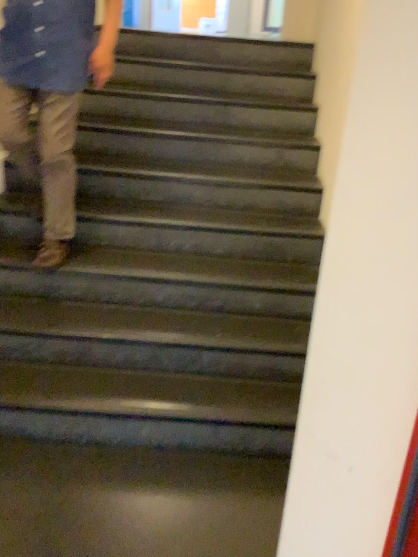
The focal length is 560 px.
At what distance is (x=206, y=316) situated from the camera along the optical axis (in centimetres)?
250

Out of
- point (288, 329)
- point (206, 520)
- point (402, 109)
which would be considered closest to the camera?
point (402, 109)

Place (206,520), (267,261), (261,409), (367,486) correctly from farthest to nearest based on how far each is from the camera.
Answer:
(267,261)
(261,409)
(206,520)
(367,486)

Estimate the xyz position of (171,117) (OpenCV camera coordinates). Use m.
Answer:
(-0.21, -0.92, 3.18)

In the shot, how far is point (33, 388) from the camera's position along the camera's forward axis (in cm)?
224

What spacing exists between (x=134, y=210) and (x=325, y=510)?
6.78ft

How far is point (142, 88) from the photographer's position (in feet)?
11.0

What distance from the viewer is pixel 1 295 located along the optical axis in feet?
8.41

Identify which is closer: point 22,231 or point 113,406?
point 113,406

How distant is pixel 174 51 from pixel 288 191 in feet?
4.81

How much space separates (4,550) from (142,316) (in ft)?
3.35

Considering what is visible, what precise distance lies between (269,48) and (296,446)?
3.17 metres

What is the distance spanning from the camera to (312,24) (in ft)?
12.3

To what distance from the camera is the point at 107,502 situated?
196 cm

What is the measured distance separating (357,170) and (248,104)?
102 inches

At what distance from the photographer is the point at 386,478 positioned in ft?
2.78

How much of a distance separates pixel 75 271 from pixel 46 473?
2.92 ft

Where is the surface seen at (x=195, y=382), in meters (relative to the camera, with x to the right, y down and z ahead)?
(-0.06, 0.43, 2.35)

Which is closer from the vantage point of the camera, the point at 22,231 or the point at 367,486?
the point at 367,486

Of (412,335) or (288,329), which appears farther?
(288,329)

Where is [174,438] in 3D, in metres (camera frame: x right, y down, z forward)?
(-0.13, 0.62, 2.20)

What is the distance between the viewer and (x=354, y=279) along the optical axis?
87 cm

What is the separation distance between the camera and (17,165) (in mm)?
2774
